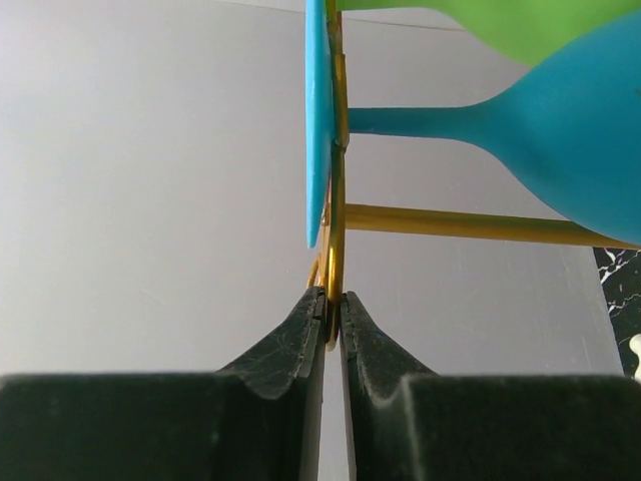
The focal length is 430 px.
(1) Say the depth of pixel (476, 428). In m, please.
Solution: 0.030 m
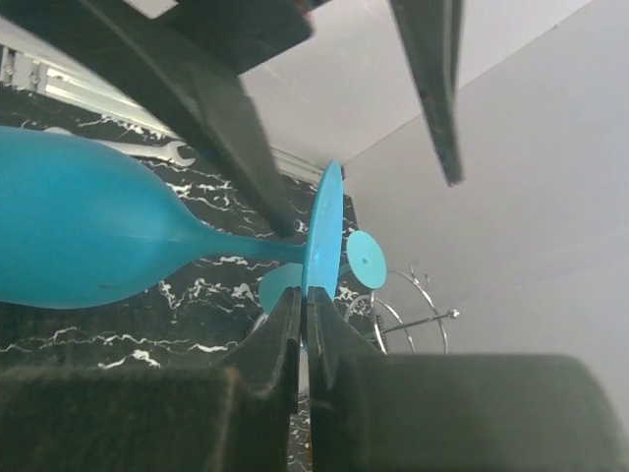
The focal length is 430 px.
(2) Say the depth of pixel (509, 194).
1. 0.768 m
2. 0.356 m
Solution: 1.
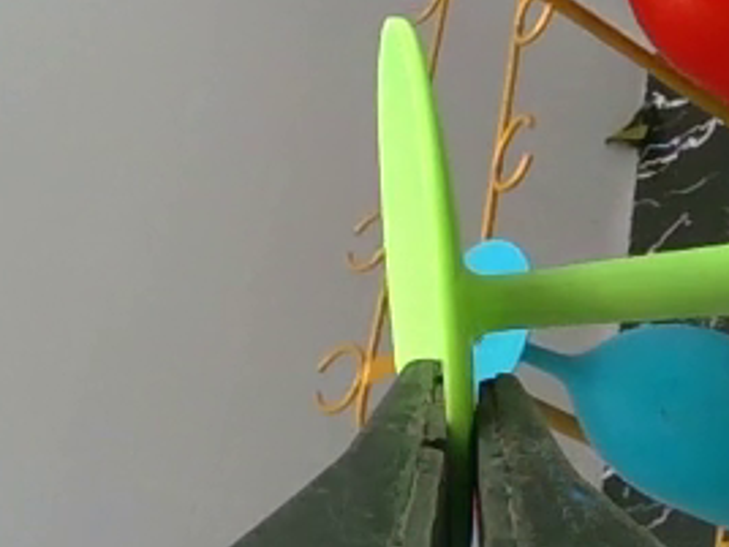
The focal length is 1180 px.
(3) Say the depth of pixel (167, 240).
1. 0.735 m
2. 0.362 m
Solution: 1.
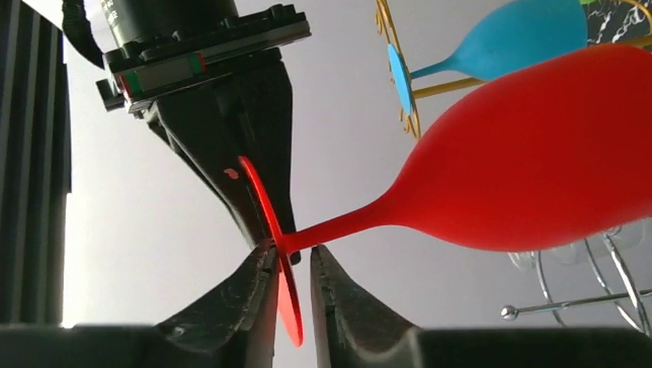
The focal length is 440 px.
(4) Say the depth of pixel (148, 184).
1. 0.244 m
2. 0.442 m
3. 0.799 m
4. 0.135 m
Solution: 3.
